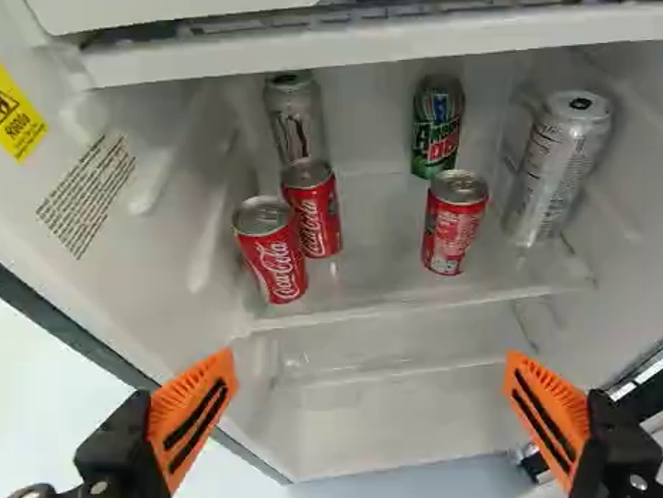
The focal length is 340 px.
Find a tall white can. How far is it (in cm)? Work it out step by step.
Pixel: (558, 167)
Edges: (524, 154), (584, 181)
Size in pixels = √((584 - 524)² + (181 - 154)²) = 66 px
Actual size ≈ 6.2 cm
Depth = focal length × actual size / size in pixels = 340 × 6.2 / 66 = 31.9 cm
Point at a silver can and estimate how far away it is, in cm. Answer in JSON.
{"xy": [294, 119], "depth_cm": 37.9}
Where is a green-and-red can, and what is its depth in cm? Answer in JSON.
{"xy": [437, 124], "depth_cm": 42.9}
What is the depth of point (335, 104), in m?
0.45
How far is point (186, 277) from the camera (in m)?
0.28
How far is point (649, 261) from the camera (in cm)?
30.0
